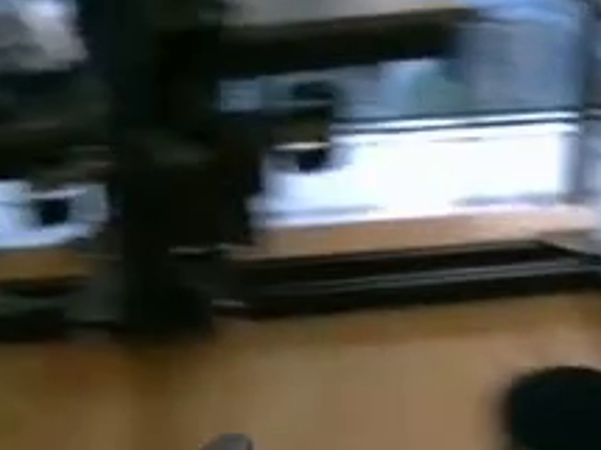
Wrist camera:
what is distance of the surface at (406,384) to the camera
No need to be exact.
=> 62 cm
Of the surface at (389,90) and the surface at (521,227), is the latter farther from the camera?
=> Nope
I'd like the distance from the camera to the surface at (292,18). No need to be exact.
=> 112 cm
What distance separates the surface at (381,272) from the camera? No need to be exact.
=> 77 cm
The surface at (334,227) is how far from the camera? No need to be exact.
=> 86 cm
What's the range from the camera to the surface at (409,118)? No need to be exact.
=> 381 cm
